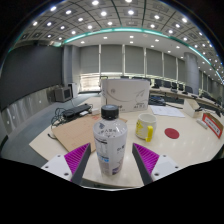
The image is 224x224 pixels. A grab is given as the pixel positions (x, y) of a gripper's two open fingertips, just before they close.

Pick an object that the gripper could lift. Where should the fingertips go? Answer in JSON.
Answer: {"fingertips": [[91, 128], [125, 117]]}

